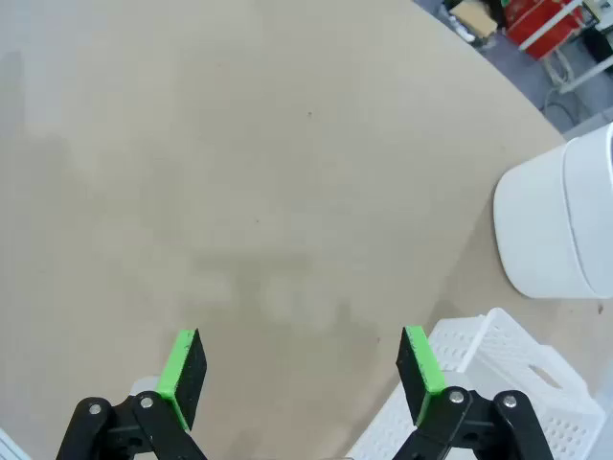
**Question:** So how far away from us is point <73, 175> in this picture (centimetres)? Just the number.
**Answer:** 22.8

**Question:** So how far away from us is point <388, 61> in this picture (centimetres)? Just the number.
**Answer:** 29.2

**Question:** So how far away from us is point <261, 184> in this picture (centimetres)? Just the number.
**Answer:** 25.5

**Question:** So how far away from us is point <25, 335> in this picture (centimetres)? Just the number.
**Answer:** 20.4

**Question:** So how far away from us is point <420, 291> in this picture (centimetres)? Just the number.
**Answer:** 26.7

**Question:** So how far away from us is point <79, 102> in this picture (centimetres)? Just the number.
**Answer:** 23.5

